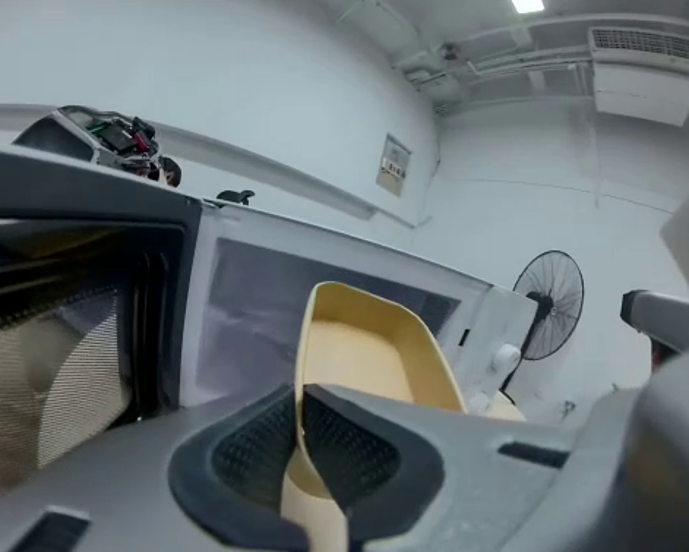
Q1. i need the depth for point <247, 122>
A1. 122.1cm

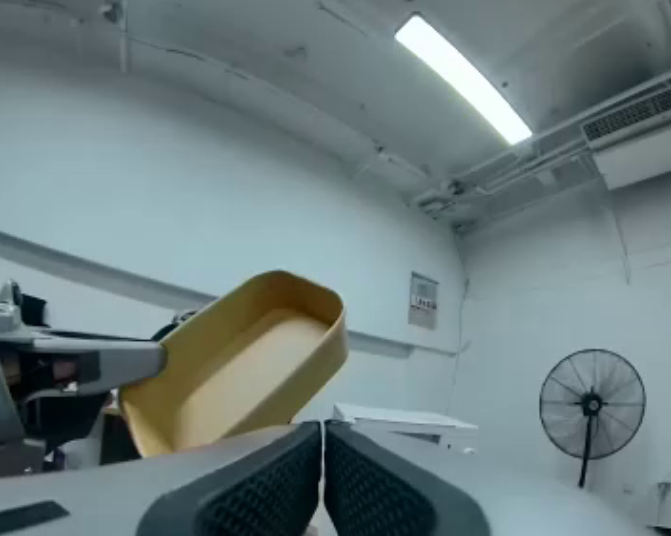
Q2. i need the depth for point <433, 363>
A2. 291.0cm

